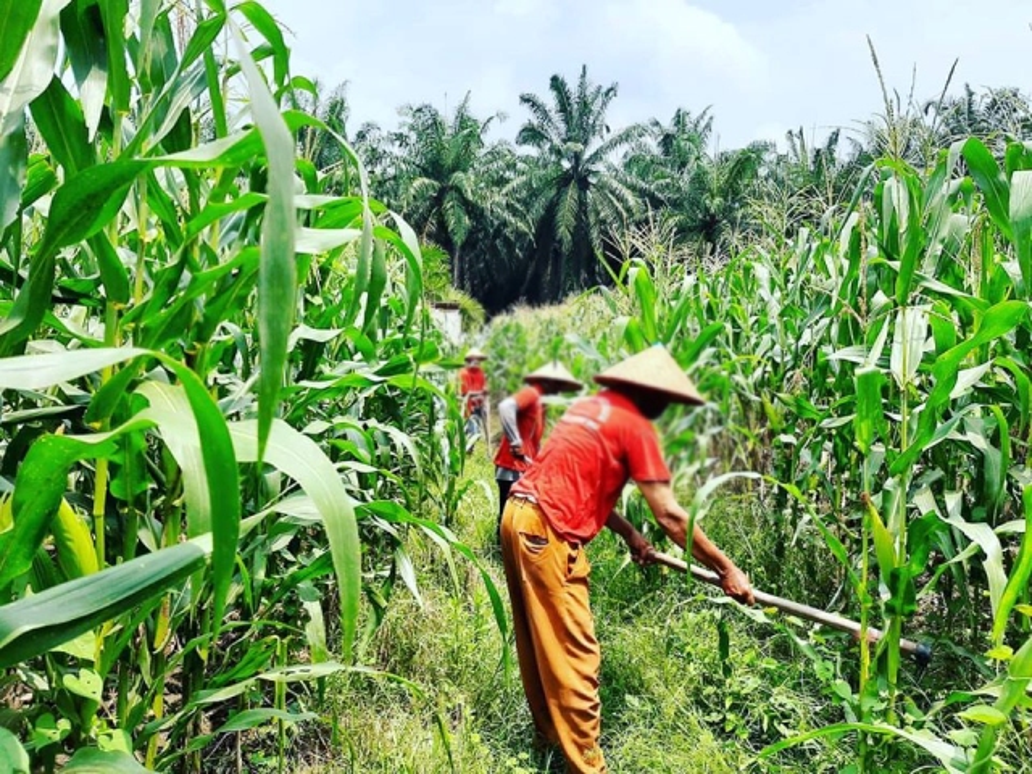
Q1. Would you say the conical straw hat located at 653,376 lies more than 20 ft from where the camera is?
A1. no

Q2. Along the viewing direction, how far away is the spot at pixel 597,208? Use a full sentence.
A2. The spot at pixel 597,208 has a depth from the camera of 18.1 ft.

Q3. Is the distance from the camera to the spot at pixel 278,274 greater than the distance to the spot at pixel 697,170?
A3. no

